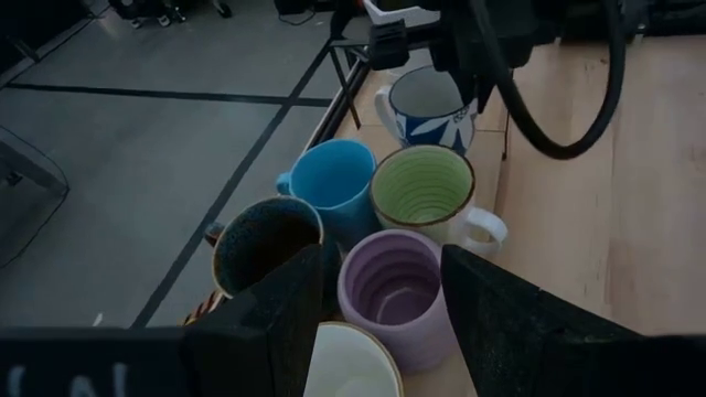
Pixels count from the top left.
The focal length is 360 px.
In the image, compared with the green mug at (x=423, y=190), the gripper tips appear lower.
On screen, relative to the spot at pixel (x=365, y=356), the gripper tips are higher.
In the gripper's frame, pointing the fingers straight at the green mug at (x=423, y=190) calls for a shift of 2 inches right and 2 inches down.
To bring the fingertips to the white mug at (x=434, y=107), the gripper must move 3 inches right, 1 inch up and 10 inches forward.
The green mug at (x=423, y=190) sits 13 inches from the camera.
